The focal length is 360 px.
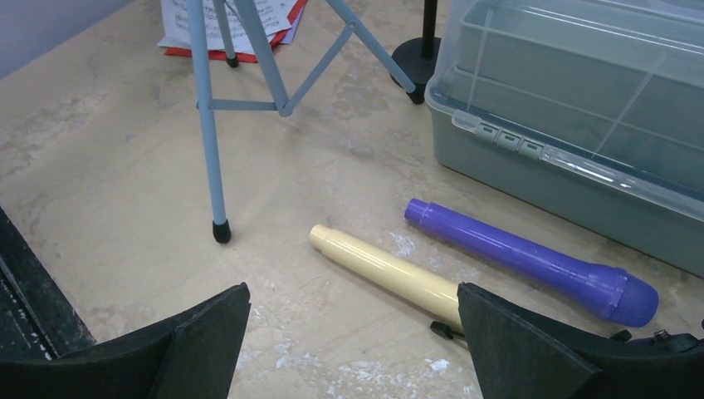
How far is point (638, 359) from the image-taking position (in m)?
0.05

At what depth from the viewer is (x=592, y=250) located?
365 millimetres

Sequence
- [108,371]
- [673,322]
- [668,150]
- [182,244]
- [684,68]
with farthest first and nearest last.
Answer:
[182,244], [673,322], [668,150], [684,68], [108,371]

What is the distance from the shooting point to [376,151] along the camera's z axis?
1.520 ft

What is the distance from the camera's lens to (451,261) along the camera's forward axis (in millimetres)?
377

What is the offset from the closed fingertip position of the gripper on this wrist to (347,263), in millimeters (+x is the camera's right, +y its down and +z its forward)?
(-9, 24, 221)

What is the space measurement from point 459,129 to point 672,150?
0.510 feet

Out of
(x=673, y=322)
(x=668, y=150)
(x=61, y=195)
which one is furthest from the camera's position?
(x=61, y=195)

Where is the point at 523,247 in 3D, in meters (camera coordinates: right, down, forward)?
(0.157, 0.041, 0.342)

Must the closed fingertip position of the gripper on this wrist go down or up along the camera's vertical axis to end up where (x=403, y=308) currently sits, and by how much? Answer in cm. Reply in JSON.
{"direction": "down", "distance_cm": 6.8}

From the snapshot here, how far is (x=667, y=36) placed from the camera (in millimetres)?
220

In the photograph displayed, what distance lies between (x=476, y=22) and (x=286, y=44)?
41.0 cm

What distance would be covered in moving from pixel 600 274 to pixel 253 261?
0.34 metres

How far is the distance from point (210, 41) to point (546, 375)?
68.8 centimetres

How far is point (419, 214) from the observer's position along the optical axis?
38.0 centimetres

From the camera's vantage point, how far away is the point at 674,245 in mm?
318

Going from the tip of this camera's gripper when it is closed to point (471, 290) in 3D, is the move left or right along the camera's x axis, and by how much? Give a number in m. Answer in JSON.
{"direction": "right", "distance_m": 0.043}

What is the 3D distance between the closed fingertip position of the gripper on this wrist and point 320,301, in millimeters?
237

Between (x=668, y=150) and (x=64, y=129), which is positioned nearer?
(x=668, y=150)

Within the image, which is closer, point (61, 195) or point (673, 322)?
point (673, 322)

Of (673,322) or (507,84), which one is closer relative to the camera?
(507,84)

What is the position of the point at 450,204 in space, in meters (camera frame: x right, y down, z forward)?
(0.105, 0.000, 0.412)

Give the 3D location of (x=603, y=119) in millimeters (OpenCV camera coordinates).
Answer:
(183, -63, 266)

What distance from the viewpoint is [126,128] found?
53.7cm

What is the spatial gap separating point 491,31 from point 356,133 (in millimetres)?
241

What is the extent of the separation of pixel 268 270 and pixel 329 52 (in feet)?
0.82

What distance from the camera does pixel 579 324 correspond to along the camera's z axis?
331 mm
